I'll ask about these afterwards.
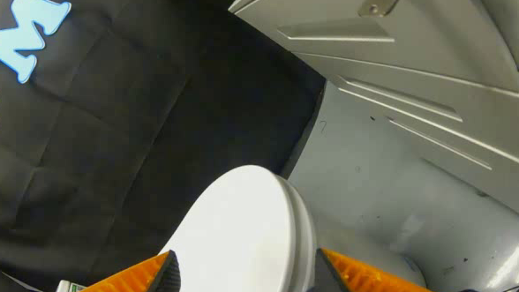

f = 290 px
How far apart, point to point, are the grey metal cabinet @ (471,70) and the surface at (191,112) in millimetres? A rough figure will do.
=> Roughly 958 mm.
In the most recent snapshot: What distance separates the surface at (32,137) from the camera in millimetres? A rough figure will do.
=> Roughly 810 mm.
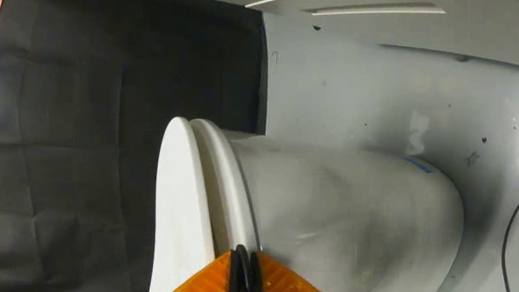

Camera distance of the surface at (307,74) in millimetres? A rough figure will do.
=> Roughly 799 mm.
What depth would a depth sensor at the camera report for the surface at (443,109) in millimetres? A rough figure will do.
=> Roughly 425 mm.
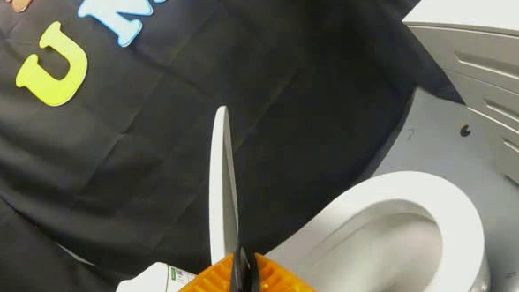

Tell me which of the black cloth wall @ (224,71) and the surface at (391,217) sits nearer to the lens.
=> The surface at (391,217).
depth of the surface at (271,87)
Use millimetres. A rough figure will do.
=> Roughly 1014 mm.
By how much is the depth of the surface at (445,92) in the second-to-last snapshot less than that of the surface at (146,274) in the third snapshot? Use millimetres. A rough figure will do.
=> 112 mm.
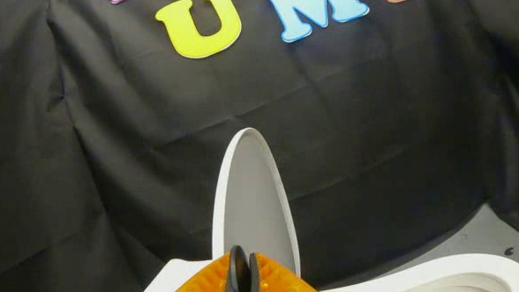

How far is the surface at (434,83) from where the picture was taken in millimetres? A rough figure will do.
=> Roughly 962 mm.
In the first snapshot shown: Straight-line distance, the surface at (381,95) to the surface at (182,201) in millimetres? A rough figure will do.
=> Roughly 899 mm.
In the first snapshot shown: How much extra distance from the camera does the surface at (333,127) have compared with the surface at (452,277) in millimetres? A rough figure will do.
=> Roughly 635 mm.
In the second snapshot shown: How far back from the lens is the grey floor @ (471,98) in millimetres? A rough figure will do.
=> Roughly 372 mm.
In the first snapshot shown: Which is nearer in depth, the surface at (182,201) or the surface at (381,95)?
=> The surface at (381,95).
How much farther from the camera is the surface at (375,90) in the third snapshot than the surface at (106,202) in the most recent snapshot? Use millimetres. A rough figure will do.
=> 154 mm.
